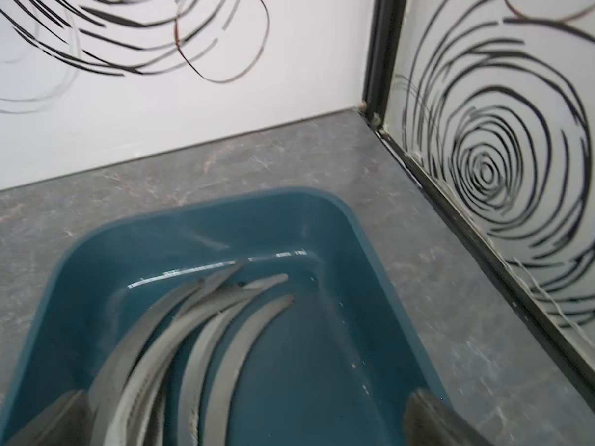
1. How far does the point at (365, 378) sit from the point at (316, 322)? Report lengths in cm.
5.3
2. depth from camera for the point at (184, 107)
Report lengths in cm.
45.9
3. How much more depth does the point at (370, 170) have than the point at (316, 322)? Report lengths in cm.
13.3
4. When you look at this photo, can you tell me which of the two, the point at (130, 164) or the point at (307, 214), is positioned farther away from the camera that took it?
point at (130, 164)
